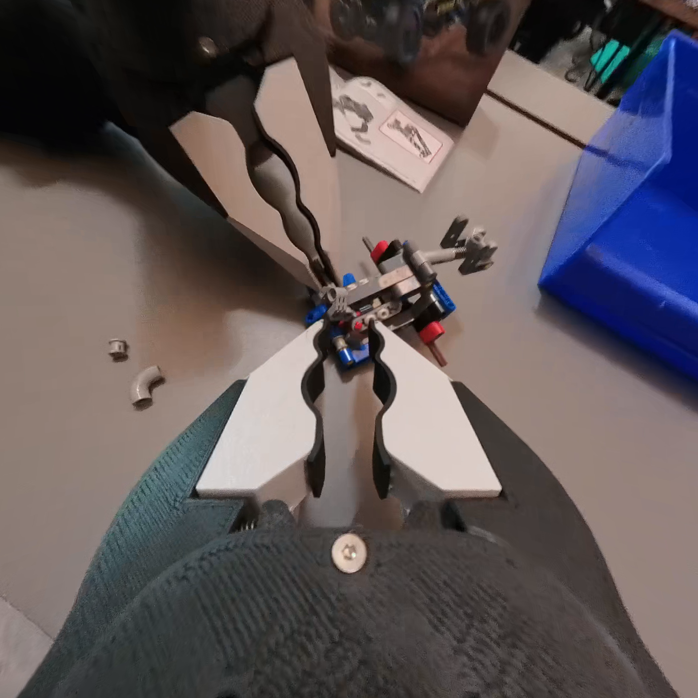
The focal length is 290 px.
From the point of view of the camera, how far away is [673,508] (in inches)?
7.19

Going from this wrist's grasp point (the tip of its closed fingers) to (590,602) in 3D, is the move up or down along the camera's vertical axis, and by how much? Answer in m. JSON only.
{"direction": "down", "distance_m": 0.055}

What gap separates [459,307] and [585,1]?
170.7 centimetres

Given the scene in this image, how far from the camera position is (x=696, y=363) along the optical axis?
0.21 m

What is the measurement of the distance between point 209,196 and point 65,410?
0.403ft

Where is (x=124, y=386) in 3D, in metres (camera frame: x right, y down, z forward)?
(-0.114, 0.019, 0.149)

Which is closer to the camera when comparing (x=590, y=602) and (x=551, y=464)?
(x=590, y=602)

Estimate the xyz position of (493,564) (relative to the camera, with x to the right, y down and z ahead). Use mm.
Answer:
(24, 36, 48)

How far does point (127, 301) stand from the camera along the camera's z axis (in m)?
0.17

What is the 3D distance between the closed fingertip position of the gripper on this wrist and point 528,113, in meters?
0.43

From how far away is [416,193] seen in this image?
0.860ft

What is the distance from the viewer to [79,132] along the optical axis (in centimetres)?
20.6

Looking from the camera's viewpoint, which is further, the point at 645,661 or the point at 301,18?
the point at 301,18

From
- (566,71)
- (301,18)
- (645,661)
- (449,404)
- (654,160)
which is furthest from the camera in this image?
(566,71)

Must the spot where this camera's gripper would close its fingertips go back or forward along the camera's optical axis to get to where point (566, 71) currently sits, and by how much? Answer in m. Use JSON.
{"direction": "forward", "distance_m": 1.593}

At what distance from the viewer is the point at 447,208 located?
10.33 inches

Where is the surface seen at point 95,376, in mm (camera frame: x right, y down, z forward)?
(-128, 14, 148)

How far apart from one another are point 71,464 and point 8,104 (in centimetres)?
22.4

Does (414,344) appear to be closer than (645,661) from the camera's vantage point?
No

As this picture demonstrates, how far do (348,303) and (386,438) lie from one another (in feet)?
0.32

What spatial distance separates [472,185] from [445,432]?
29.2 centimetres

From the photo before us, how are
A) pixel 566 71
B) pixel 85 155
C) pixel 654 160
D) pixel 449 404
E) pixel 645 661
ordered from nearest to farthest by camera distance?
pixel 645 661, pixel 449 404, pixel 654 160, pixel 85 155, pixel 566 71

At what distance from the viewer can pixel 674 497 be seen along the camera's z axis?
0.610 ft

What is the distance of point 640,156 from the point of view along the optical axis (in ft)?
0.61

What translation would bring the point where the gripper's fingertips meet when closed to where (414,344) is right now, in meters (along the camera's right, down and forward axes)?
(0.043, 0.011, 0.043)

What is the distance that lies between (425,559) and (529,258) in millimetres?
278

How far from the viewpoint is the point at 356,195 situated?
0.24m
